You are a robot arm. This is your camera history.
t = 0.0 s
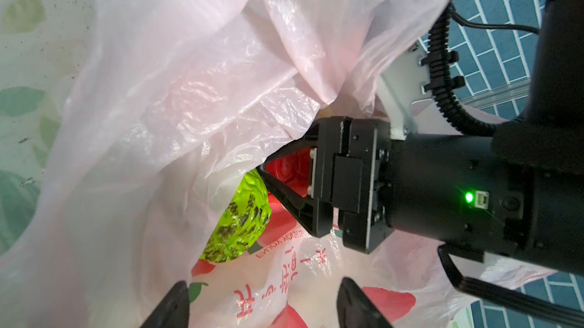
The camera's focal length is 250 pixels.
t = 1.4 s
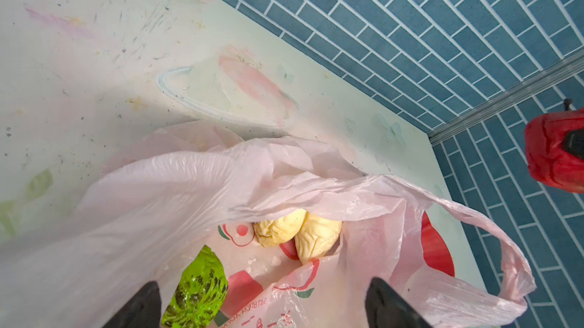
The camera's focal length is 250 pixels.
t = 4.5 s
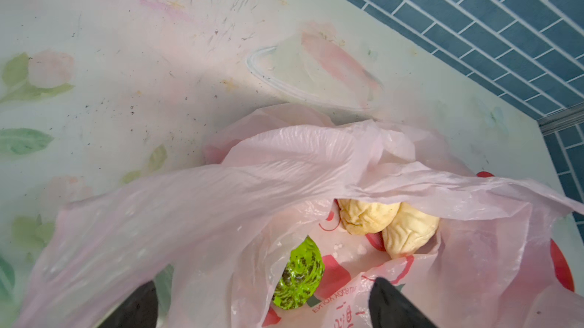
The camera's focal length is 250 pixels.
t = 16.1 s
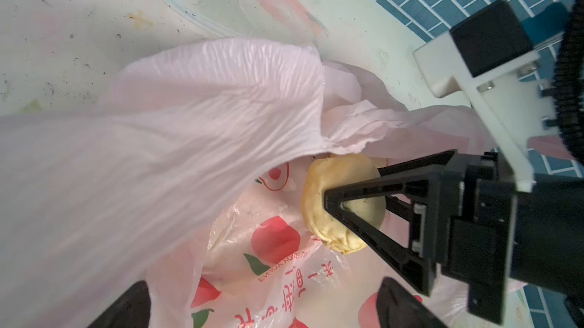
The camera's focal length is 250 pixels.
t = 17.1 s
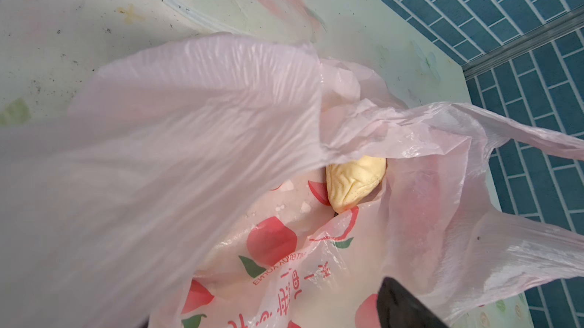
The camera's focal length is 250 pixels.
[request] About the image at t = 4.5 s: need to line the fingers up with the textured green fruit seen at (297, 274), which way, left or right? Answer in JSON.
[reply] {"answer": "right"}
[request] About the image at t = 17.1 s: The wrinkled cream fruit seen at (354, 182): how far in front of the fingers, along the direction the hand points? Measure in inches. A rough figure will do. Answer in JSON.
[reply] {"answer_in": 6}
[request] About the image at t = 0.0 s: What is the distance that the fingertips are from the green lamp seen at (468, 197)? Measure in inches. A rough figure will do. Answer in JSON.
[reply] {"answer_in": 3}
